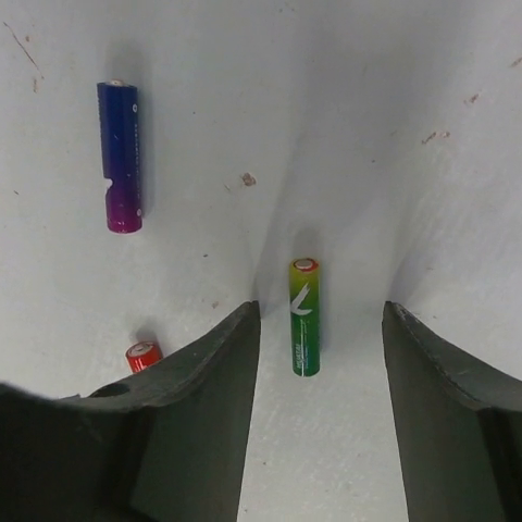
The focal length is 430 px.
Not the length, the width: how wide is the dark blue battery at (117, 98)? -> 10 mm.
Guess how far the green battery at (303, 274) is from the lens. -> 141 mm.
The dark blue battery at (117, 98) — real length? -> 44 mm.
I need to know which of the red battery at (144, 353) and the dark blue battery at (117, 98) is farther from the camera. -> The red battery.
